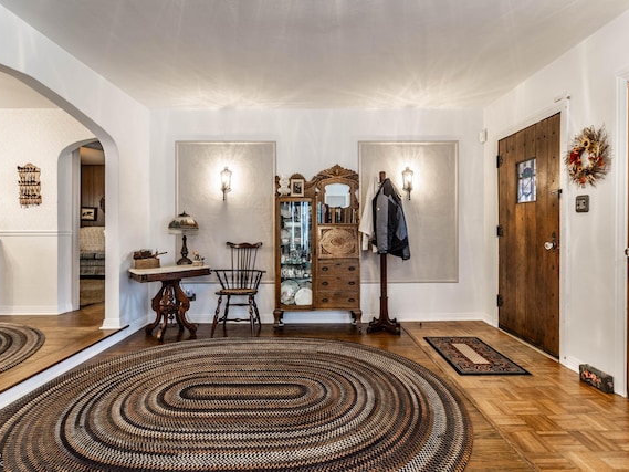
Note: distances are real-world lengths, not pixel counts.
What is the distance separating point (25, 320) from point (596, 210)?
5.67 meters

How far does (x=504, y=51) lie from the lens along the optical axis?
2.90 m

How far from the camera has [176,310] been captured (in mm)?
3816

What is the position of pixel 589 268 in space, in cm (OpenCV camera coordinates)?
(210, 24, 266)

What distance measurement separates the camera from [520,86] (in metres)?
3.56

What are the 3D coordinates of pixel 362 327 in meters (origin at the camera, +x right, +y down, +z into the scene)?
(0.55, 1.06, 4.11)

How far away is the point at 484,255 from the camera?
4291 millimetres

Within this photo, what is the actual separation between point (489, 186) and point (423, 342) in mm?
2029

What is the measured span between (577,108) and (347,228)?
7.53 feet

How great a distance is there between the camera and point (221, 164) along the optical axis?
14.3ft

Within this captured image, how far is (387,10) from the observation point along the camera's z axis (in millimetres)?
2350

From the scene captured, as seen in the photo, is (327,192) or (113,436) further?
(327,192)

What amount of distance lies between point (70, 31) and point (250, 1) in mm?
1441

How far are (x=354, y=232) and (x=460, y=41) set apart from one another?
6.72 feet

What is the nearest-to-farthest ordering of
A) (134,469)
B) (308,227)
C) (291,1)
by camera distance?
(134,469) → (291,1) → (308,227)

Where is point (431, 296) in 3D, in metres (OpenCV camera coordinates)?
(1.44, 0.75, 4.34)

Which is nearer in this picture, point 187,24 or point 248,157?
point 187,24

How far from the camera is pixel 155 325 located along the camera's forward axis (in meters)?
3.77

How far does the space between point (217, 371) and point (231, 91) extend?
108 inches

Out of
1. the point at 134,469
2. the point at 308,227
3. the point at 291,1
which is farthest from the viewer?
the point at 308,227

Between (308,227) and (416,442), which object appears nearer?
(416,442)

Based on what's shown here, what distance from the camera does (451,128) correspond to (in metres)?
4.30

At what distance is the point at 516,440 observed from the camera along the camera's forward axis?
1.89 metres
